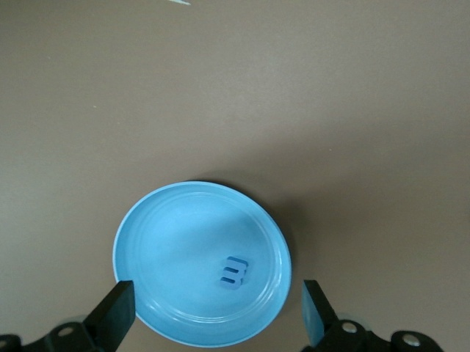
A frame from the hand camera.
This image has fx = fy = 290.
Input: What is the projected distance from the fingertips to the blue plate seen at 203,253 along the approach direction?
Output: 15.7 cm
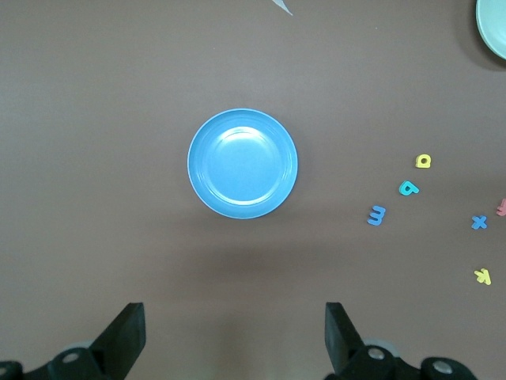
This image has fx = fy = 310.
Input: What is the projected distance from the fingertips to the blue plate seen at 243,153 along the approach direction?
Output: 40.9 cm
